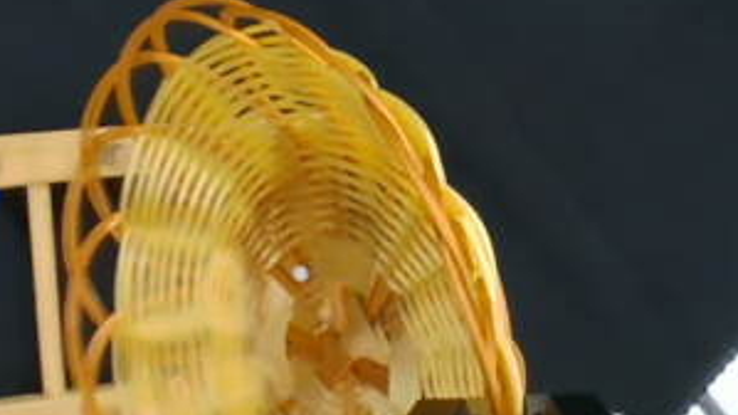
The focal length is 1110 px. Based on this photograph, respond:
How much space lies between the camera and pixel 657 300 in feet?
1.98

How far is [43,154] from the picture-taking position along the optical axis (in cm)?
49.4

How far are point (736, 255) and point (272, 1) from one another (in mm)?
296

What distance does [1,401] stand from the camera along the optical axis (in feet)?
1.66

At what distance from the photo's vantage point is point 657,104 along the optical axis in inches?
23.51

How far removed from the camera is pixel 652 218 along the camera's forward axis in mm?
601

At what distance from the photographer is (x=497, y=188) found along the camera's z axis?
0.57 metres

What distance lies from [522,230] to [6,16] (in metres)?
0.26

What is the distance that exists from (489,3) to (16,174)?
0.24m

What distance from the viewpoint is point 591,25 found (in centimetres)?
58.3

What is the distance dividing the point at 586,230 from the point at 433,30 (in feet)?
0.45

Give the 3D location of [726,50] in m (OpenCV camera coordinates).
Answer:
(0.202, -0.088, 0.608)

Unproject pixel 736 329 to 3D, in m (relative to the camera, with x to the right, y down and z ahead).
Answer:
(0.209, 0.071, 0.622)

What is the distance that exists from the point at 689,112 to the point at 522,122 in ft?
0.34

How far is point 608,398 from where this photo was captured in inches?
23.61

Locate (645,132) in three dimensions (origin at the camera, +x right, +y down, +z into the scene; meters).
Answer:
(0.151, -0.041, 0.596)

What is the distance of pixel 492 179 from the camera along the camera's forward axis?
0.57 meters
